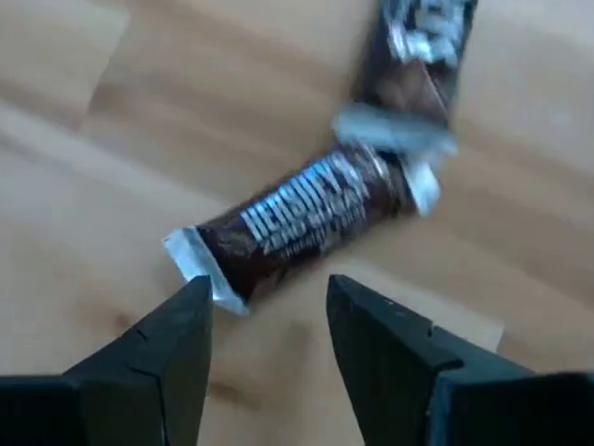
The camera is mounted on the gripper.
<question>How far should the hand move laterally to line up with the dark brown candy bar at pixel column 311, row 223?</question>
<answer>Right 1.0 centimetres</answer>
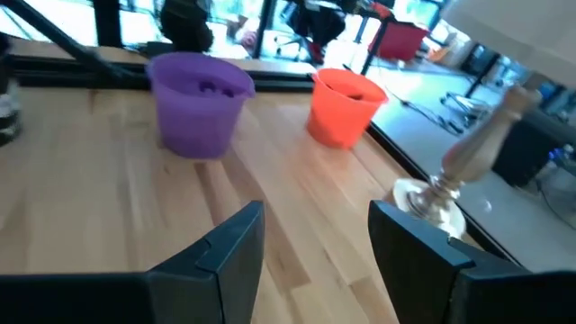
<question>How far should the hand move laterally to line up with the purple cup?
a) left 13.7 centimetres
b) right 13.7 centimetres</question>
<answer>a</answer>
